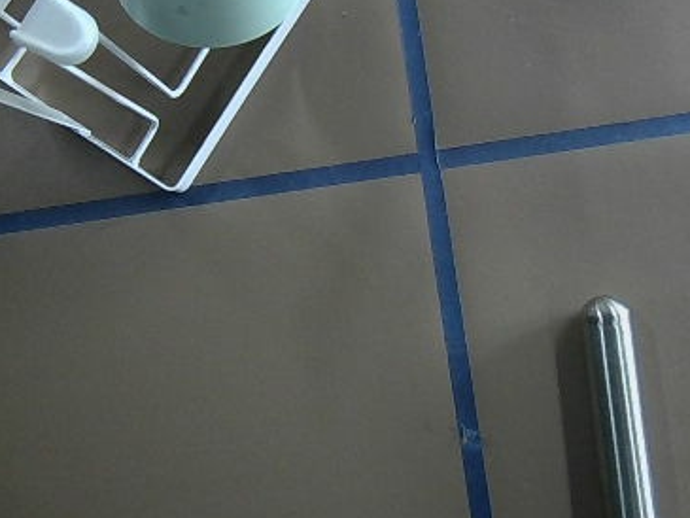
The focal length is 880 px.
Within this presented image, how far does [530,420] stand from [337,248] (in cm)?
12.4

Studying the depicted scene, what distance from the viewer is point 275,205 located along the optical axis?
43.3cm

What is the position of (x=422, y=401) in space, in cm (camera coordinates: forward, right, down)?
(42.4, 3.7, 6.8)

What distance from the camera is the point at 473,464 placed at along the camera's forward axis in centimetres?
42.0

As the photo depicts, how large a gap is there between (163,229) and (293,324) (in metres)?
0.079

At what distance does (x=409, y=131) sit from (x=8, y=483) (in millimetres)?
258

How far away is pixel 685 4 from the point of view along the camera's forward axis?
16.16 inches

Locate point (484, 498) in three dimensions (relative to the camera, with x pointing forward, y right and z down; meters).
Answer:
(0.420, 0.066, 0.113)

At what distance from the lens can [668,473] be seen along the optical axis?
41.0 centimetres

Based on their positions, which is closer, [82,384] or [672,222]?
[672,222]

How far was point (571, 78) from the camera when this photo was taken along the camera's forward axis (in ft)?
1.368

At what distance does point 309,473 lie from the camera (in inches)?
16.92

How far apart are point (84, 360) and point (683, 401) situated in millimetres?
289

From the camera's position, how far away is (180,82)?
0.435 metres

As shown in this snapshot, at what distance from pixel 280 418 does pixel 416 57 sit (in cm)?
18.7

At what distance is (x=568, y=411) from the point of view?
1.363ft

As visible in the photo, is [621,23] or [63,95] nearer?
[621,23]

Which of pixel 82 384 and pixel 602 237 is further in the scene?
pixel 82 384

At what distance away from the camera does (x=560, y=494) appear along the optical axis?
0.416m

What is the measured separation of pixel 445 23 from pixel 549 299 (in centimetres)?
14.4

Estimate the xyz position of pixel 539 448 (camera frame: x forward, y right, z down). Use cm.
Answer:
(41.7, 9.2, 9.0)
